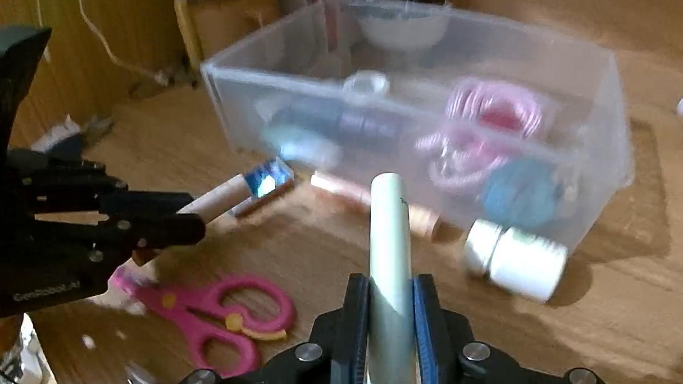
Operator: Suppose the pale green tube gets carried past the white bottle located at (517, 257) to its far side. Would it go right or left across the image?
Robot: right
Operator: Suppose the image were accidentally flipped horizontally. Would the white bottle located at (517, 257) then show up to the left or right of the pale green tube?
Robot: left
